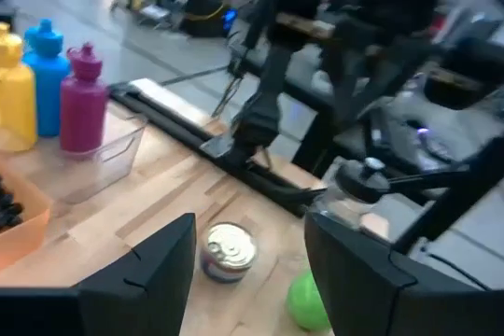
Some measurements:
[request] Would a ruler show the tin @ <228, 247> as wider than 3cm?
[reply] Yes
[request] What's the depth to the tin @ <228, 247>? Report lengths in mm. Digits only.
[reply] 444
